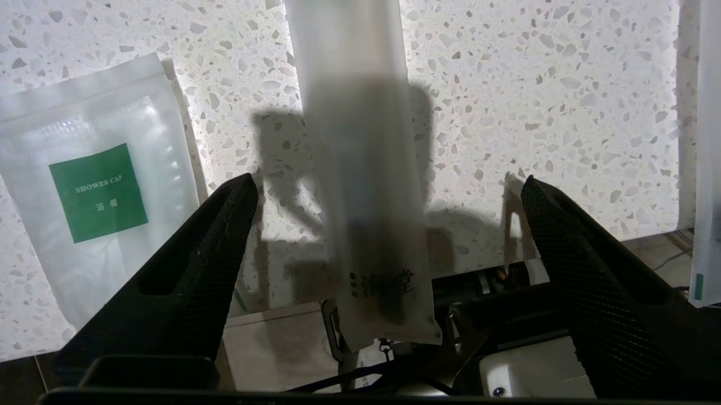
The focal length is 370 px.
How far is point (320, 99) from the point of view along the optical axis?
4.95 inches

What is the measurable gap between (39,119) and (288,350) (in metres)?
1.03

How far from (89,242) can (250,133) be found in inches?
2.64

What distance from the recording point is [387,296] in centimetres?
13.0

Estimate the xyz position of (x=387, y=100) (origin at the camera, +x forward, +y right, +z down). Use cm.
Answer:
(12.2, 0.9, -3.6)

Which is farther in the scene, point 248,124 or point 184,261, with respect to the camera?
point 248,124

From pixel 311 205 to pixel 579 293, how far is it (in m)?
0.09

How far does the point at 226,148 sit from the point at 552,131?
0.399 feet

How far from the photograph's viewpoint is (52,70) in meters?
0.13

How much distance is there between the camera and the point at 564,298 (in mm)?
98

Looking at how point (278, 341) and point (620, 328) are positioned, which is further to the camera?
point (278, 341)

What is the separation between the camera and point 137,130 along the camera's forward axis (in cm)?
12.2

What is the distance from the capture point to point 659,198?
14.3 centimetres

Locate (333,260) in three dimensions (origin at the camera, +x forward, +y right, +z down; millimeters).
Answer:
(137, -10, 20)

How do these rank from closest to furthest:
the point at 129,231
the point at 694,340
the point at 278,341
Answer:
1. the point at 694,340
2. the point at 129,231
3. the point at 278,341

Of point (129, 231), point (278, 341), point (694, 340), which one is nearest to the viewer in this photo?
point (694, 340)

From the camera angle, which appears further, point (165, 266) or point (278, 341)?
point (278, 341)

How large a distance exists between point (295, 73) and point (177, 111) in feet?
0.14

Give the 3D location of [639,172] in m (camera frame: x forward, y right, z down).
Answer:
(0.141, 0.108, -0.014)

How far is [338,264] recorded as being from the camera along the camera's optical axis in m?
0.14

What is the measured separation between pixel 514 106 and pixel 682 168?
72mm

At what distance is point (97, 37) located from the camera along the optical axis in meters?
0.13

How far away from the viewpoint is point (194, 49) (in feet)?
0.42
